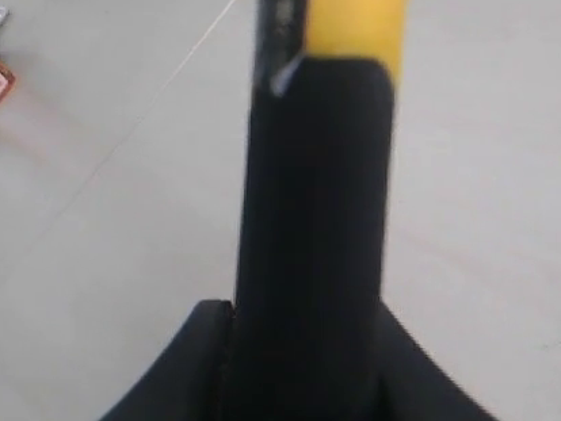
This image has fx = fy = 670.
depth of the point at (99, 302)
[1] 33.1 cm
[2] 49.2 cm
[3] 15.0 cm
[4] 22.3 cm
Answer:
2
